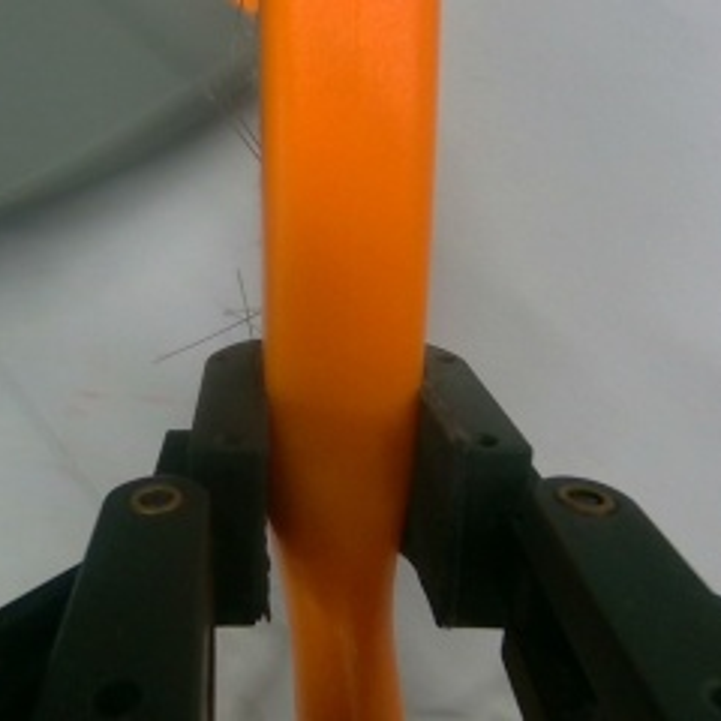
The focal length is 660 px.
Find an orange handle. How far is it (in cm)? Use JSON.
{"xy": [349, 49], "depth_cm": 7.9}
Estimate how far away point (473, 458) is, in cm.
7.5
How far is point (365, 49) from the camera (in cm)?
7.9
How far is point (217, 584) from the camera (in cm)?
7.9
